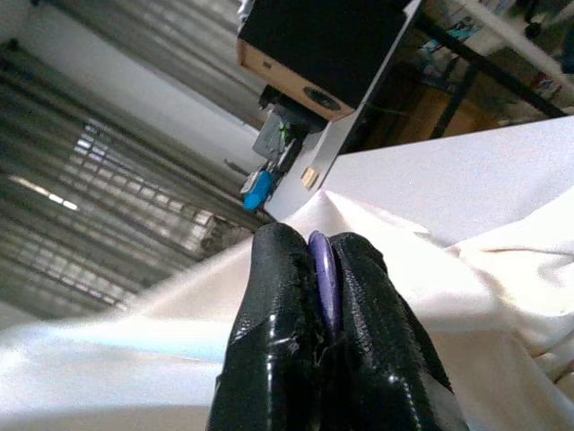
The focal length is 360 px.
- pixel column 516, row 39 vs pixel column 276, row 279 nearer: pixel column 276, row 279
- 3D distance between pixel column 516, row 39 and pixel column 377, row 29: 0.363m
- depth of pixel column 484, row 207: 0.315m
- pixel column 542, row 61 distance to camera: 0.932m
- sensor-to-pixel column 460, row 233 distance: 0.326m
